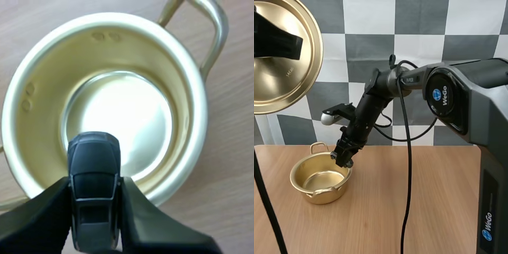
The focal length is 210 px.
* **est. distance the small dark toy car @ (x=94, y=187) to the spot at (x=210, y=225):** 0.141 m.
* **the small dark toy car @ (x=94, y=187) z distance from camera:** 0.097 m.
* **the spot at (x=231, y=11) depth (from camera):** 0.213 m.
* **the spot at (x=187, y=66) ↔ the spot at (x=231, y=11) distance:** 0.120 m.
* **the spot at (x=144, y=195) depth from viewpoint:** 0.087 m.
* **the spot at (x=210, y=225) depth estimate:** 0.186 m.
* **the spot at (x=200, y=95) depth value:** 0.140 m.
